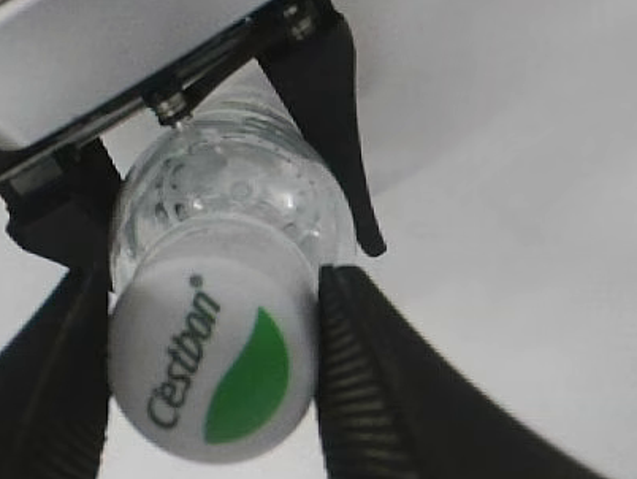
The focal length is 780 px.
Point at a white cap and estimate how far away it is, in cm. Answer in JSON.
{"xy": [214, 322], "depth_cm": 10.7}
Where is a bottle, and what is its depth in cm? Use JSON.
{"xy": [179, 346], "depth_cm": 10.8}
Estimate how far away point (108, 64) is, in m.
0.118
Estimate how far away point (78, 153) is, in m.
0.213
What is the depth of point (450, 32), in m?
0.268
